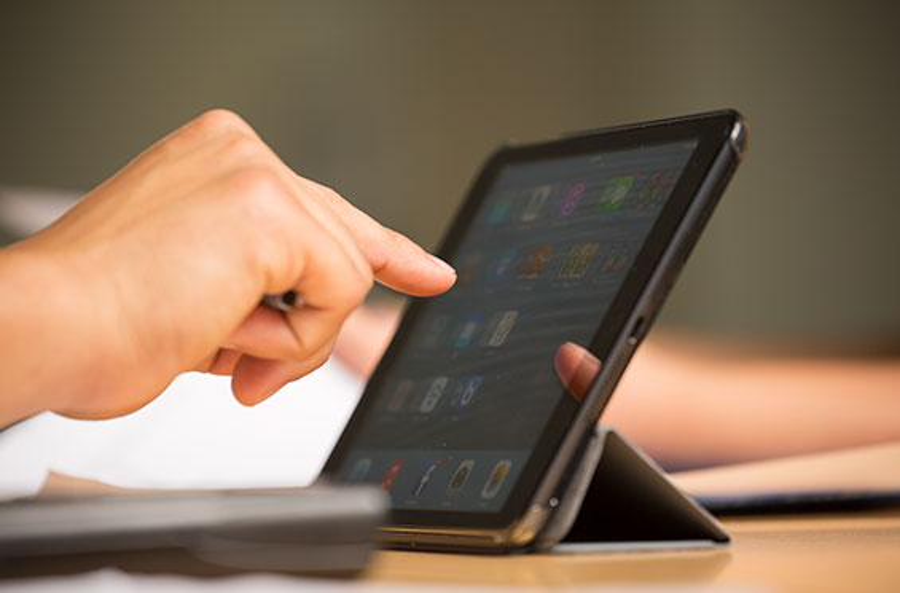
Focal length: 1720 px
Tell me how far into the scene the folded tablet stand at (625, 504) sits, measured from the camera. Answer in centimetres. The folded tablet stand at (625, 504) sits about 60.7 centimetres away.
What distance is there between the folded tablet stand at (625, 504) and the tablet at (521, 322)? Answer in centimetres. 8.0 centimetres or so.
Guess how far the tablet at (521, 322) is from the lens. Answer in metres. 0.641 metres.
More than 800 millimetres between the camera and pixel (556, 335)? No.
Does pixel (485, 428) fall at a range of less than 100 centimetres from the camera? Yes.
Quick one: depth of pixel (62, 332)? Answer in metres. The depth is 0.533 metres.
